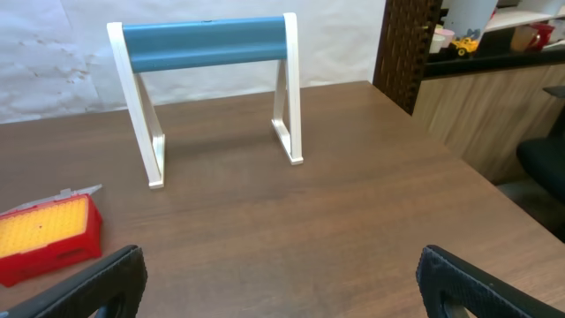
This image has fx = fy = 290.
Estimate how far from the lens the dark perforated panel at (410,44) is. about 36 in
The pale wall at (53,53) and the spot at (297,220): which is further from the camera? the pale wall at (53,53)
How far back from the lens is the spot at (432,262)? about 4 in
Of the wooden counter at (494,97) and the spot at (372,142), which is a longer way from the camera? the wooden counter at (494,97)
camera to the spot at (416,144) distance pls about 26 in
